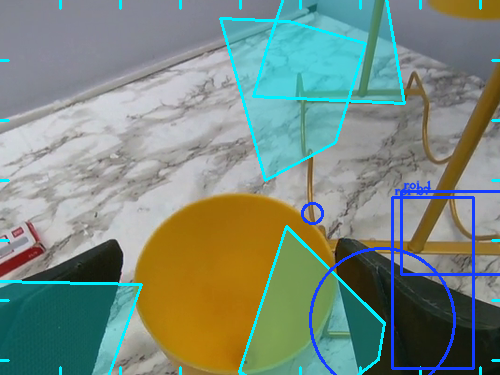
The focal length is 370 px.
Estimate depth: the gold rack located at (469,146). ~215 mm.
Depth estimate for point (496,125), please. ~484 mm.
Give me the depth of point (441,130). ~478 mm.
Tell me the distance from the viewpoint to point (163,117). ~507 mm.
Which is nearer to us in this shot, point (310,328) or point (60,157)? Point (310,328).
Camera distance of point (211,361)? ~212 mm.
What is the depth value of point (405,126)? ~484 mm.
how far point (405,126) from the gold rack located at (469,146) ~285 mm.
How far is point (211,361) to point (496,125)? ~478 mm.
